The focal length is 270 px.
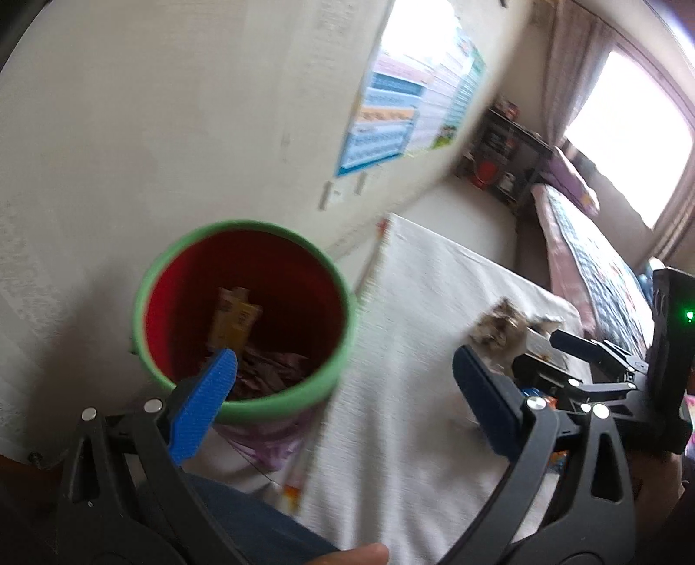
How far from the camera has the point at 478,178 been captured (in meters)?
2.087

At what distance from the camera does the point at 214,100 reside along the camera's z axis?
25.8cm

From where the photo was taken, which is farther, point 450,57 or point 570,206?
point 570,206

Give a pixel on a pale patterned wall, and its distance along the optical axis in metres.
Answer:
(174, 109), 0.221 metres

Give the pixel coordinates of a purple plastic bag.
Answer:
(274, 443)

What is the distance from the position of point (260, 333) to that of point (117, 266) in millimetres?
259

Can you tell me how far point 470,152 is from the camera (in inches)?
80.12

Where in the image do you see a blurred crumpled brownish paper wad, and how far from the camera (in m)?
(500, 330), 0.316 m

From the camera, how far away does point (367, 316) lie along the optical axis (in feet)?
1.034

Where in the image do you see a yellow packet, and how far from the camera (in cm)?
(233, 320), 37.5 cm

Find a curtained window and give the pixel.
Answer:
(626, 135)

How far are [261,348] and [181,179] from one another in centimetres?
30.0

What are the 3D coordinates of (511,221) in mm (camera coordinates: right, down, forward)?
(1392, -443, 1908)

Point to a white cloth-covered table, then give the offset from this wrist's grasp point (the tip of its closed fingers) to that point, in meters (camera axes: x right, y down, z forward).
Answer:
(426, 330), offset (0.103, 0.039, 0.197)

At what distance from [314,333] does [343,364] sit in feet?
0.498

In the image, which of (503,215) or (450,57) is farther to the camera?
(503,215)

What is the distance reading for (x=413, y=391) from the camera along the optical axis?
0.265m

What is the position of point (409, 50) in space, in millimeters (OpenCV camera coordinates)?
(160, -561, 483)

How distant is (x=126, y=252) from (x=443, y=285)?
473 millimetres

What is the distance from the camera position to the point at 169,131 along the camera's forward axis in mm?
236

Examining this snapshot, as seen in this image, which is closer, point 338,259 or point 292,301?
point 292,301

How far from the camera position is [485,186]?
2.111 metres

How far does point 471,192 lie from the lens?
6.498 feet
